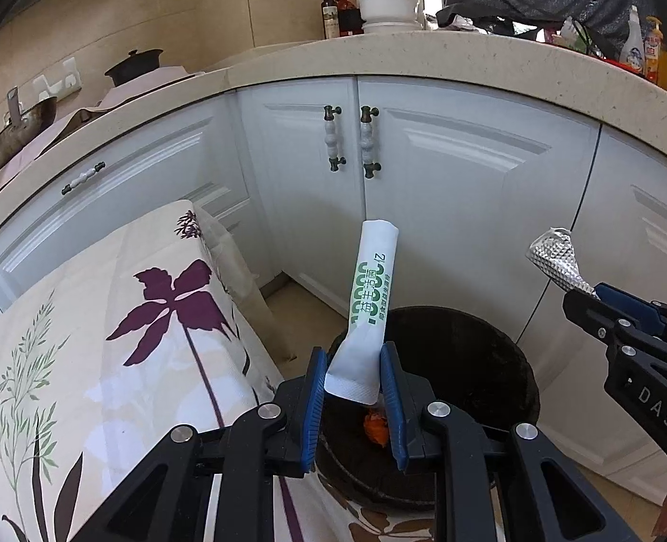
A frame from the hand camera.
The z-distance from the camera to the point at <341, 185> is 0.54 metres.
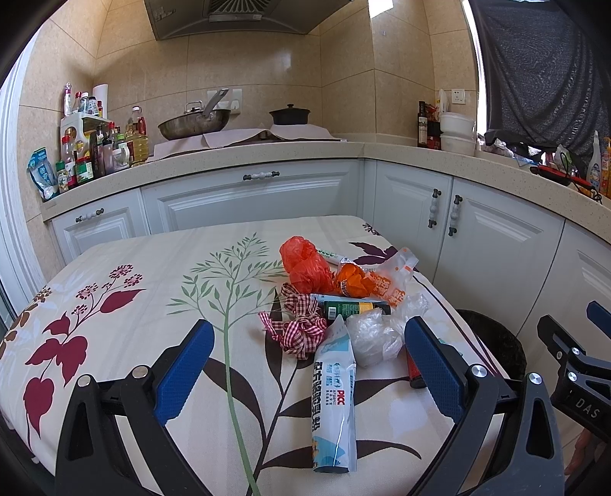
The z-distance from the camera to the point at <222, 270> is 0.34 metres.
